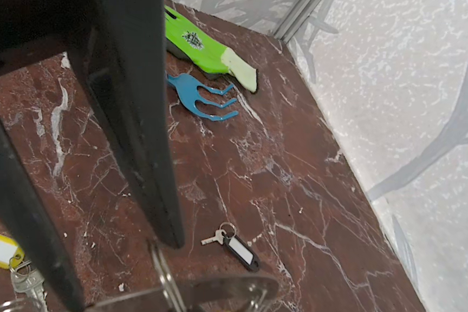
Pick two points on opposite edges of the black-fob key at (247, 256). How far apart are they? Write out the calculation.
Physical size ≈ 4.8 cm
Endpoints: (226, 236), (259, 268)
Size in the image = √((259 - 226)² + (268 - 236)²) = 46 px
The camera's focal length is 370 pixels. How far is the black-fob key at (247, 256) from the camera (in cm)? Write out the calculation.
Depth = focal length · physical size / size in the image = 370 · 4.8 / 46 = 38.6 cm
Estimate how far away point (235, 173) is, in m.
0.471
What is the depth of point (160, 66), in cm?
9.5
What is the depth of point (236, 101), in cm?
57.3
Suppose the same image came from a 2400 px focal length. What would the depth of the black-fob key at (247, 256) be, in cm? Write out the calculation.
Depth = focal length · physical size / size in the image = 2400 · 4.8 / 46 = 250.4 cm
